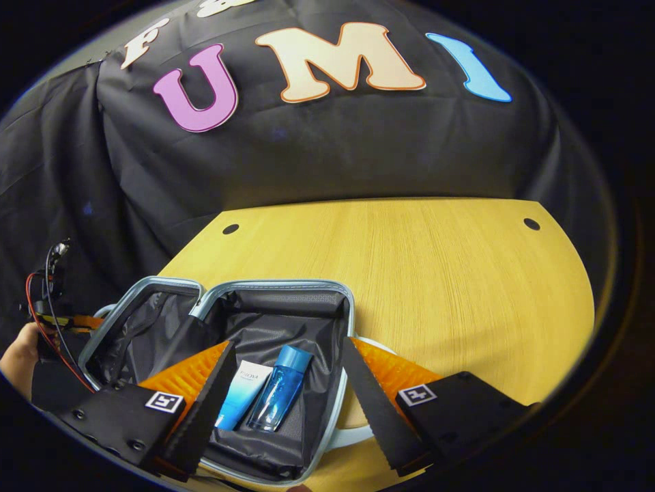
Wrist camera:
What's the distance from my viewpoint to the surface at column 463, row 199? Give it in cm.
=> around 57.3 centimeters
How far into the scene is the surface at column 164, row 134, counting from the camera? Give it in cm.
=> around 46.7 centimeters
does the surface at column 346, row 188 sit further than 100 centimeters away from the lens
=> no
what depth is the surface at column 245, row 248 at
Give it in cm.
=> around 53.0 centimeters
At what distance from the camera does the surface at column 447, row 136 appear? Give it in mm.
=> around 454 millimeters
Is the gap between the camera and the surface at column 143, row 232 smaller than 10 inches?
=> no
